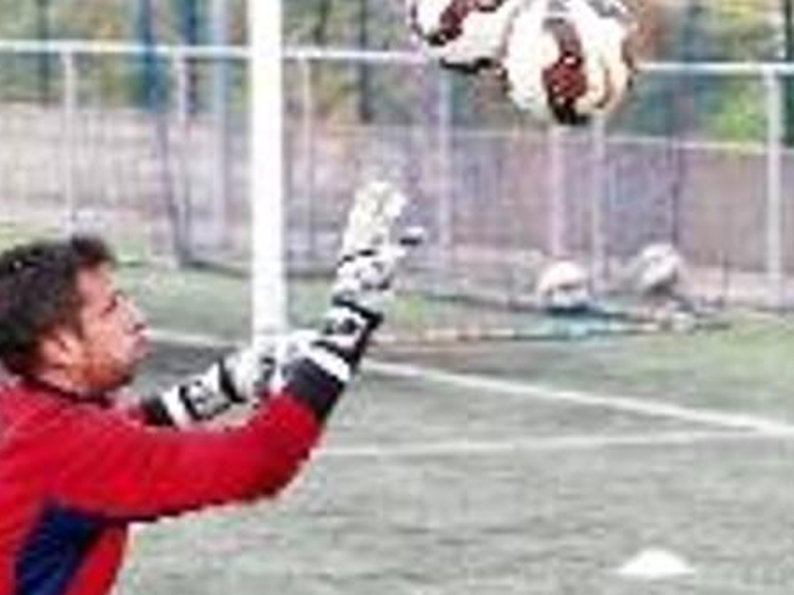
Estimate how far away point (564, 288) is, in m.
22.062
